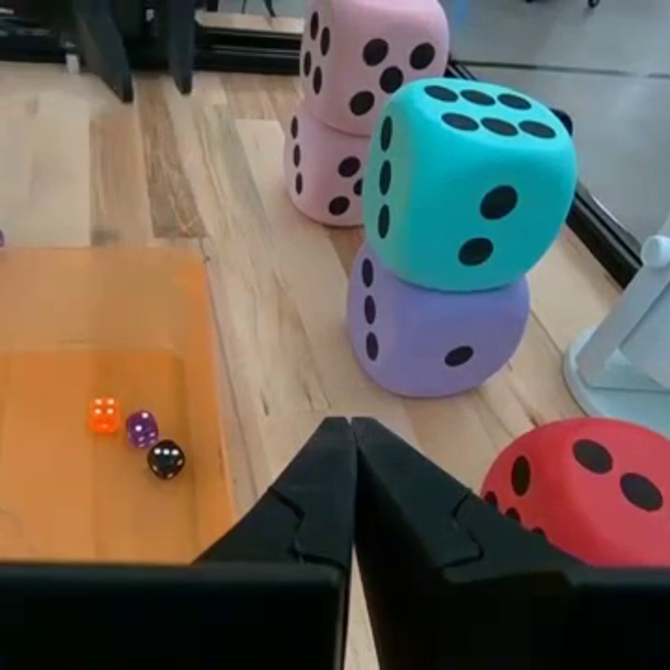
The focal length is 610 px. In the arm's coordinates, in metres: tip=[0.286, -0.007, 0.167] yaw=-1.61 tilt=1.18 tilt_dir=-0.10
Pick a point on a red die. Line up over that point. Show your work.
Red die: at (620, 494)
Going straight down, the gripper lands: below the picture
Offset right in the picture ~ 0.135 m
Offset up in the picture ~ 0.065 m
Picture right, in the arm's axes = (cos(yaw), sin(yaw)) = (cos(-1.61), sin(-1.61)) = (-0.039, -0.999)
Picture up, in the arm's axes = (-sin(yaw), cos(yaw)) = (0.999, -0.039)
Move = offset right * picture right + offset up * picture up = 0.135 * (-0.039, -0.999) + 0.065 * (0.999, -0.039) = (0.060, -0.137) m
New position = tip + move = (0.286, -0.007) + (0.060, -0.137) = (0.346, -0.144) m
Distance to move = sqrt(0.060**2 + (-0.137)**2) = 0.150 m
Already lined up (within 0.02 m)? 0.150 >= 0.02, so no
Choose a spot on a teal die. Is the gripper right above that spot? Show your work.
Teal die: at (468, 159)
Going straight down, the gripper lands: below the picture
Offset right in the picture ~ 0.066 m
Offset up in the picture ~ 0.174 m
Picture right, in the arm's axes = (cos(yaw), sin(yaw)) = (cos(-1.61), sin(-1.61)) = (-0.039, -0.999)
Picture up, in the arm's axes = (-sin(yaw), cos(yaw)) = (0.999, -0.039)
Move = offset right * picture right + offset up * picture up = 0.066 * (-0.039, -0.999) + 0.174 * (0.999, -0.039) = (0.171, -0.073) m
New position = tip + move = (0.286, -0.007) + (0.171, -0.073) = (0.457, -0.080) m
Distance to move = sqrt(0.171**2 + (-0.073)**2) = 0.186 m
Lined up (within 0.02 m)? 0.186 >= 0.02, so no
